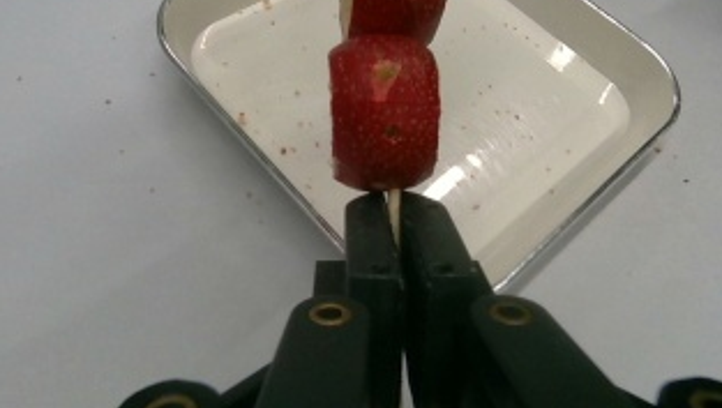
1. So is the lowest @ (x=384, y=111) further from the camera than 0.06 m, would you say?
Yes.
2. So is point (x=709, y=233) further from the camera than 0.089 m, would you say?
Yes.
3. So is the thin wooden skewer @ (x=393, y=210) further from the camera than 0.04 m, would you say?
Yes.
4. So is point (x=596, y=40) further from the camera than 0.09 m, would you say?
Yes.
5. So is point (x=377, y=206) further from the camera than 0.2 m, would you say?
No.
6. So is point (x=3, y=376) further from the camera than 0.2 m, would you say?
No.
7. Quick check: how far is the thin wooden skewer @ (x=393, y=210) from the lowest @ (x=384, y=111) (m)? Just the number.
0.019
